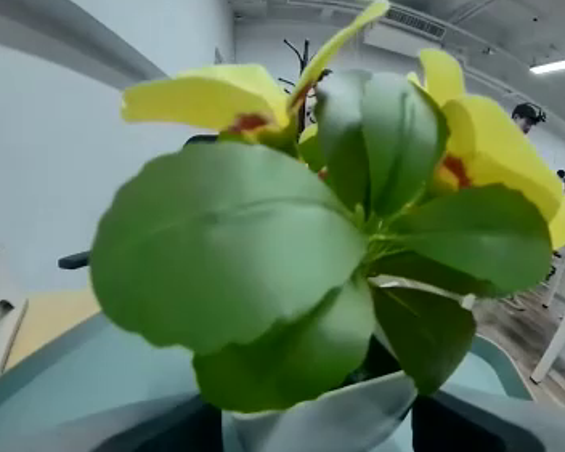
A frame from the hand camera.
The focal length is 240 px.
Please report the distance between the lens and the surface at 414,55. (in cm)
315.1 centimeters.
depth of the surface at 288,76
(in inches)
134.4 inches.
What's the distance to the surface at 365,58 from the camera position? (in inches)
131.5 inches.
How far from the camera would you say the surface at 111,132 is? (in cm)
120.1 centimeters.
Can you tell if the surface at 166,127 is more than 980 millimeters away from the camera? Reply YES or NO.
YES.
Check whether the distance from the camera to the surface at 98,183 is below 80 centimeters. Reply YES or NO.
NO.
